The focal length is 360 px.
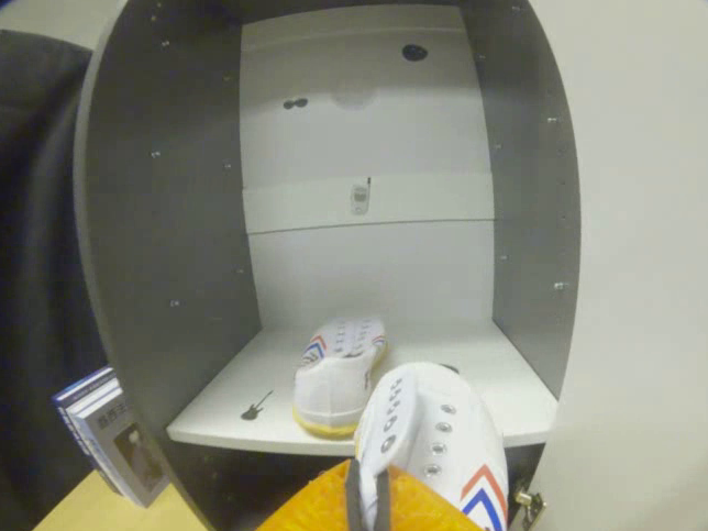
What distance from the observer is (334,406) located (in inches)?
9.02

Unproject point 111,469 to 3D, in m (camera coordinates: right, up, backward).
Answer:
(-0.415, -0.360, -0.400)

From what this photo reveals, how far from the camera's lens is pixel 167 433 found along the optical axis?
9.93 inches

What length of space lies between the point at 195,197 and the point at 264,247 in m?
0.159

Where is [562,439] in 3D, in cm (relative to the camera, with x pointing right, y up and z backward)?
(15.5, -14.1, -20.4)

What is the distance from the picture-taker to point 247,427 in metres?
0.256

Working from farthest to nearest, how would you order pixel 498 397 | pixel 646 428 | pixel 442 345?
1. pixel 442 345
2. pixel 498 397
3. pixel 646 428

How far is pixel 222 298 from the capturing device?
0.411m

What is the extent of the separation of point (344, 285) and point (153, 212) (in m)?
0.287

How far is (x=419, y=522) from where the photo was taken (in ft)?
0.265

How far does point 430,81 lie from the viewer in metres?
0.448

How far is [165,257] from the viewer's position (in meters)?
0.305

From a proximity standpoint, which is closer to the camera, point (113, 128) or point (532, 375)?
point (113, 128)

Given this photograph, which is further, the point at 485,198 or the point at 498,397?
the point at 485,198

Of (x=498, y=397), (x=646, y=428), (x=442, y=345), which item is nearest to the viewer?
(x=646, y=428)

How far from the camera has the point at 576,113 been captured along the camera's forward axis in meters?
0.183

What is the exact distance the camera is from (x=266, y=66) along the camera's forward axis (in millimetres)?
465

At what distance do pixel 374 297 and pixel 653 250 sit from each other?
396mm

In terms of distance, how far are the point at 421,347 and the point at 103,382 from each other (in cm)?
53.4

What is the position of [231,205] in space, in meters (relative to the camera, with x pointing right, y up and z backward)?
(-0.162, 0.096, -0.456)

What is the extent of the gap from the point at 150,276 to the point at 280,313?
0.264 m

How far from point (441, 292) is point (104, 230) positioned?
415 millimetres

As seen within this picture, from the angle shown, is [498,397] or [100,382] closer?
[498,397]
